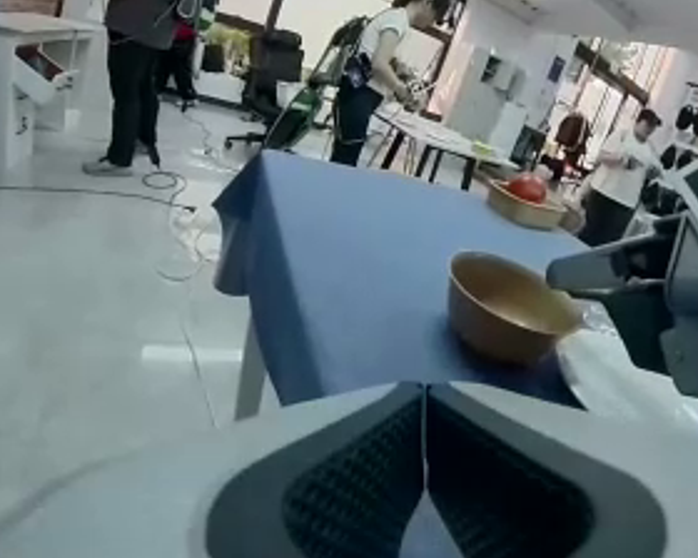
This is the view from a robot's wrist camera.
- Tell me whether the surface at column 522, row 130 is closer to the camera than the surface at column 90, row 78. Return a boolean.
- False
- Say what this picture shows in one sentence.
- A gripper camera looks over a table with a blue cloth holding a brown bowl and a container with a red object in it, with people standing in the room behind.
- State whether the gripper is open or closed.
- The gripper looks closed, with its fingertips meeting.
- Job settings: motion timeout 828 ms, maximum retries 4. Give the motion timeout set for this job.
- The motion timeout is 828 ms.
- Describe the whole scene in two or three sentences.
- A table covered with a blue cloth stands in a bright room with a pale, shiny floor, and on it are a brown bowl and a tan container holding a round red object. A dark mechanical part reaches in from the right, and the gripper's dark textured pads are at the bottom. Several people, other tables, an office chair and loose cables are visible in the background.
